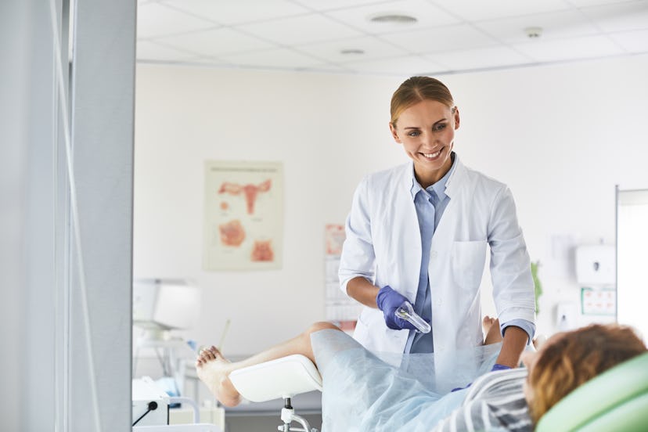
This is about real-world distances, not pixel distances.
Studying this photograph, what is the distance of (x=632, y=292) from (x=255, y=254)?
222 centimetres

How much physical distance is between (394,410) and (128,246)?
26.5 inches

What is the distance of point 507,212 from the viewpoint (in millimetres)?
2189

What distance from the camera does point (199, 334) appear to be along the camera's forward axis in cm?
488

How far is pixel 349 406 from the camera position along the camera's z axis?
1.79m

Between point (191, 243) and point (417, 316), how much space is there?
2.96m

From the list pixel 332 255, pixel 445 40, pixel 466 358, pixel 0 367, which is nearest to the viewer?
pixel 0 367

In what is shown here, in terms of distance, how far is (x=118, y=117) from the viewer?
5.36 ft

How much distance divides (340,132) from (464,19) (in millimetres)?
1420

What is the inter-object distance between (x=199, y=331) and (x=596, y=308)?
2393mm

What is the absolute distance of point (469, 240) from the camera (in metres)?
2.20

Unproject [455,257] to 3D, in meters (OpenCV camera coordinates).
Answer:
(0.36, 0.11, 2.18)

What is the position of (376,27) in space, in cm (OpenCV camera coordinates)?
(26, -94, 395)

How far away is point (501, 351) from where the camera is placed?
1977 mm

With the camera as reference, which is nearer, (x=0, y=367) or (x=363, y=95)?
(x=0, y=367)

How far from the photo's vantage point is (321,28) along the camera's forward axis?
398 centimetres

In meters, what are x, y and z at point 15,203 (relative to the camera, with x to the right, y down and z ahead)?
(-0.51, -0.02, 1.31)

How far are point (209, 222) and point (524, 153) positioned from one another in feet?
6.50

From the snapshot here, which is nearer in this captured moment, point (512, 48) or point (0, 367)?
point (0, 367)

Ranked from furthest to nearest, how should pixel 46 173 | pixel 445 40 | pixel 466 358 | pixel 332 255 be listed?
1. pixel 332 255
2. pixel 445 40
3. pixel 466 358
4. pixel 46 173

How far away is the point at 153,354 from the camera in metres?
4.84

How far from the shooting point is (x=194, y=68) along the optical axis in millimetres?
4918
